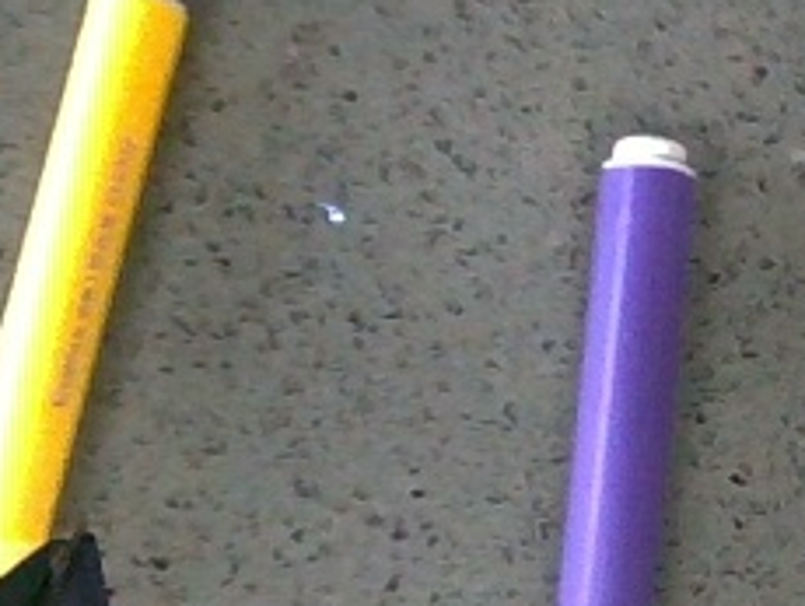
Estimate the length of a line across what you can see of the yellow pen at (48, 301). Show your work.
Actual size ≈ 1.7 cm
Edges: (7, 291), (108, 318)
Apparent size = √((108 - 7)² + (318 - 291)²) = 105 px
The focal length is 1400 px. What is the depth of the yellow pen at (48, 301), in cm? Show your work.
Distance = focal length × actual size / apparent size = 1400 × 1.7 / 105 = 22.7 cm
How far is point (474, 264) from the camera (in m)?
0.238
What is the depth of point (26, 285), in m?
0.227
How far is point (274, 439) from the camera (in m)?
0.235
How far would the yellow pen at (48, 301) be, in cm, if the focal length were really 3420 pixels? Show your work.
Distance = focal length × actual size / apparent size = 3420 × 1.7 / 105 = 55.4 cm
